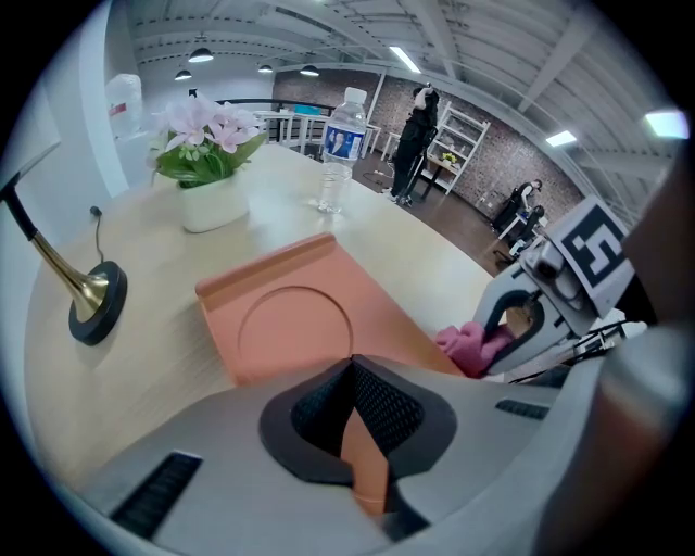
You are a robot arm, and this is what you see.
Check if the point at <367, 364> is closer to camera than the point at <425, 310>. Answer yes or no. yes
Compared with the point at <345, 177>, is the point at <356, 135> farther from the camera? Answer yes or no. no
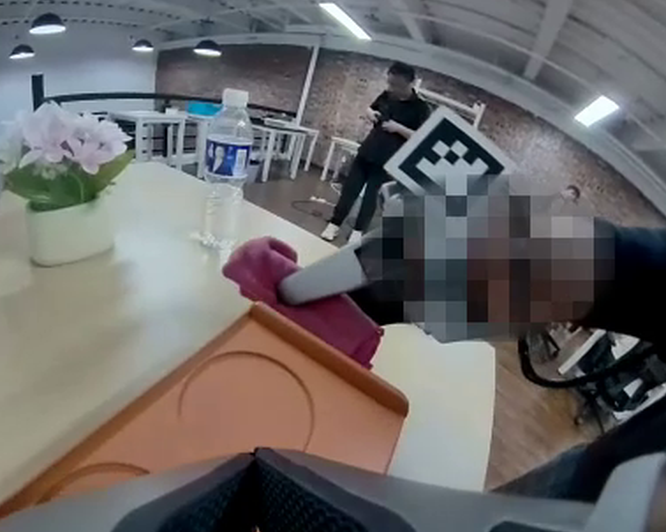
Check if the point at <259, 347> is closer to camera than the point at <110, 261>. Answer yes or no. yes
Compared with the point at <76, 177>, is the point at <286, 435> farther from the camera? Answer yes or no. no
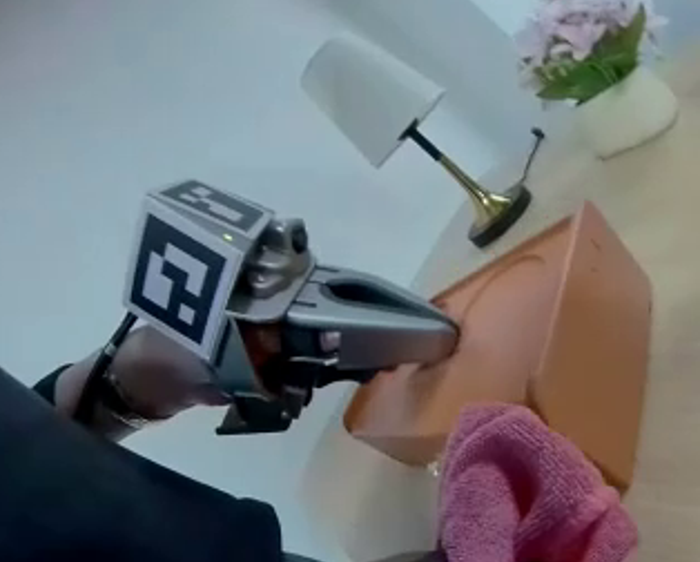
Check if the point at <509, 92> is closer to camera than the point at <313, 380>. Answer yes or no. no
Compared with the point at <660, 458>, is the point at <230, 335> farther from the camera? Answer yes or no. yes
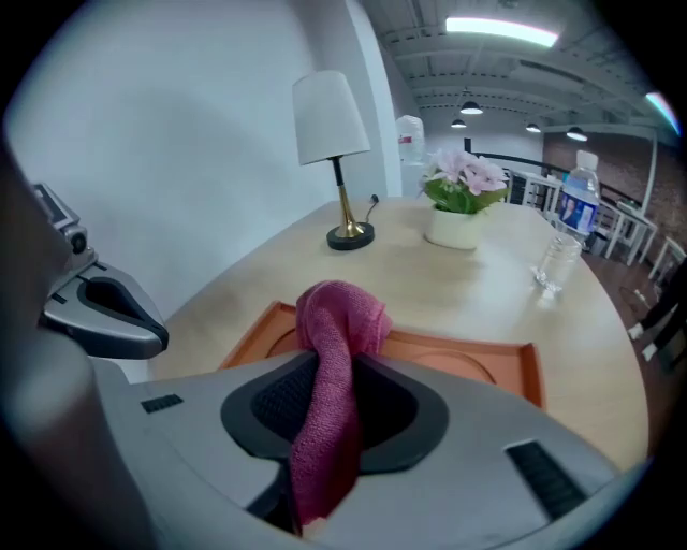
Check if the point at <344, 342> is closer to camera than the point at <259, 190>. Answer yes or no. yes
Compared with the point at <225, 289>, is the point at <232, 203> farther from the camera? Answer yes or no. yes
